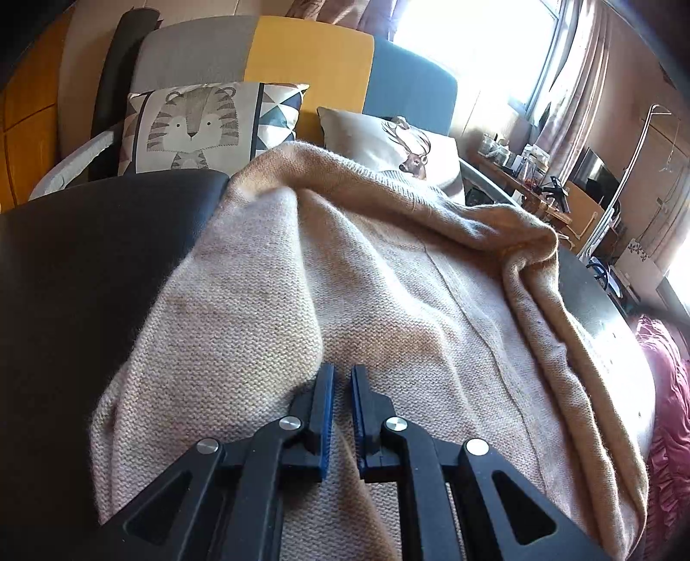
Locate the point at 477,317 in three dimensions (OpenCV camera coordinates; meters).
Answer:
(0.103, 0.013, 0.180)

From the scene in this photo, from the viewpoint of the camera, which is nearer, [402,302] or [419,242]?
[402,302]

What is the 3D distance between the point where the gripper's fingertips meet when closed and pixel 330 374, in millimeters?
22

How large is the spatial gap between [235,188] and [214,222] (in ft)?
0.130

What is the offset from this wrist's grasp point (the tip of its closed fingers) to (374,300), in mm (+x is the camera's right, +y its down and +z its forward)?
(20, -35, 17)

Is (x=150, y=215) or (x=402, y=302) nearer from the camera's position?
(x=402, y=302)

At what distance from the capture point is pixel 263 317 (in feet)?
0.373

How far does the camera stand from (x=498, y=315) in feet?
0.627

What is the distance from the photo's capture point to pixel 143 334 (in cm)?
9.5

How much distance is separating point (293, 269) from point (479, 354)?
0.419 ft

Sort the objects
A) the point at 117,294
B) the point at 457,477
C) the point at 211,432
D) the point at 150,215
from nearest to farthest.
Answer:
the point at 457,477 < the point at 211,432 < the point at 117,294 < the point at 150,215

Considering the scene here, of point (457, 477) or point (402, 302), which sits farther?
point (402, 302)

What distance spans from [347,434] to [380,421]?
2.5 cm

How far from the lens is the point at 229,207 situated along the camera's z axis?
0.174 meters

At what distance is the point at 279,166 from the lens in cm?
20.2

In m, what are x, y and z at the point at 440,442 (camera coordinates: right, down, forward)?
(0.032, 0.046, 0.072)

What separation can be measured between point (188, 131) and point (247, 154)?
0.566 ft

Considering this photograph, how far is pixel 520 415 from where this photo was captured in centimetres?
12.4

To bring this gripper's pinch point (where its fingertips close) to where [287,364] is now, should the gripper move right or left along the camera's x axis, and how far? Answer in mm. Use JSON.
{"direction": "left", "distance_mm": 22}

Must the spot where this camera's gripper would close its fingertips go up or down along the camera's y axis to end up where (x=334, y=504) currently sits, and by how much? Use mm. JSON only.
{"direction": "down", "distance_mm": 40}

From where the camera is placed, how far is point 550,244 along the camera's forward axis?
0.211 metres

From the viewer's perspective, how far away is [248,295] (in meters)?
0.120

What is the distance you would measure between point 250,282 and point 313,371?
0.176 feet

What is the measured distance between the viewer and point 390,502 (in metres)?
0.084

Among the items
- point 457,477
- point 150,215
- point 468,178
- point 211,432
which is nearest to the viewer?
point 457,477

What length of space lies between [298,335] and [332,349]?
0.020 meters

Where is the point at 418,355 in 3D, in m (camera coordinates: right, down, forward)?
(0.042, 0.030, 0.136)
